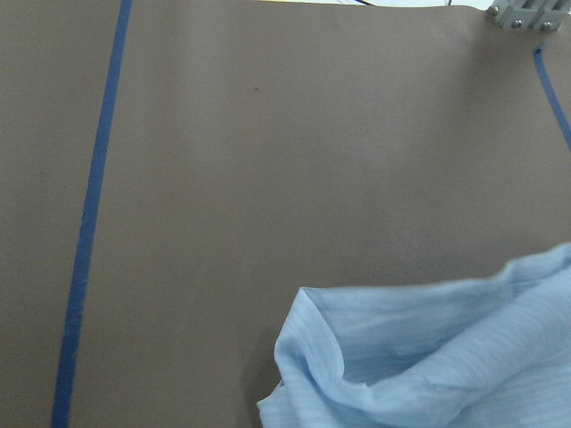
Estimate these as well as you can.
**Question:** Depth reading at the spot at pixel 144,286 (metres)? Digits only.
**Answer:** 0.294

**Question:** What distance is the spot at pixel 20,189 from the camera at (metres)? Digits only.
**Answer:** 0.316

**Question:** Hey, which is nearer the camera, the spot at pixel 427,278 or the spot at pixel 339,88?
**Answer:** spot at pixel 427,278

**Question:** Which one is closer to the lens, the spot at pixel 475,34 or the spot at pixel 125,281, in this image?
**Answer:** spot at pixel 125,281

**Question:** Find the distance between the spot at pixel 475,34 and the spot at pixel 125,281. Answer in metres. Digits only.
**Answer:** 0.422

**Question:** distance from camera to the spot at pixel 483,65 (metres)? Digits only.
**Answer:** 0.421

**Question:** Next, the distance between the spot at pixel 483,65 and the spot at pixel 427,278. Answer in metres. Digits only.
**Answer:** 0.244

